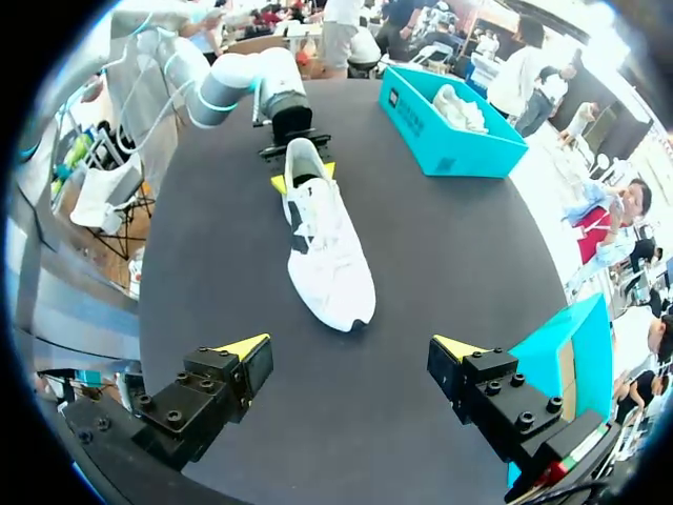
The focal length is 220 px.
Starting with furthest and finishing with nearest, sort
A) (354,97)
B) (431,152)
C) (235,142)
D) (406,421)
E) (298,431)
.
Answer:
(354,97) > (235,142) > (431,152) > (406,421) > (298,431)

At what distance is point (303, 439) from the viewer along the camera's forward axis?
238 millimetres

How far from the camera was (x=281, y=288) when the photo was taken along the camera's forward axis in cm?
32.7

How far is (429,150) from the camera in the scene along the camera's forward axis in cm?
42.1

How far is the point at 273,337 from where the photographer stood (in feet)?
0.973

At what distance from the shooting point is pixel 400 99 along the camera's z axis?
0.460 metres

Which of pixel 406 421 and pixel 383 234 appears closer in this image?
pixel 406 421

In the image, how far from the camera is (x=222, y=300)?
307 mm

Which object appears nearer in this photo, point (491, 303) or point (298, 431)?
point (298, 431)

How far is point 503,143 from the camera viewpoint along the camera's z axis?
37.4cm

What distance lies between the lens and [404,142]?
1.651ft

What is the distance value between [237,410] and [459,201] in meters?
0.508

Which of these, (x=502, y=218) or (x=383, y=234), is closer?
(x=383, y=234)

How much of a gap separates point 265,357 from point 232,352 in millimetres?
21

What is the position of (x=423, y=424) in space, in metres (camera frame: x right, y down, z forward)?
(0.111, 0.258, 0.261)

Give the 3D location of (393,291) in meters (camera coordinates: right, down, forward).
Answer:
(0.066, 0.052, 0.345)

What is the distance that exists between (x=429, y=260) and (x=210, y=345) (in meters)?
0.393

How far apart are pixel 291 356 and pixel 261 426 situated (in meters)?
0.129

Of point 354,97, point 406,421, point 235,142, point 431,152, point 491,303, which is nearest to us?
point 406,421

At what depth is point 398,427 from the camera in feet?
0.846

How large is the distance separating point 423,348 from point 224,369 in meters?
0.312

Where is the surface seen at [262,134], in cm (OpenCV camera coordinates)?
(-23.0, -32.1, 47.1)

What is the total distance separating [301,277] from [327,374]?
144 mm
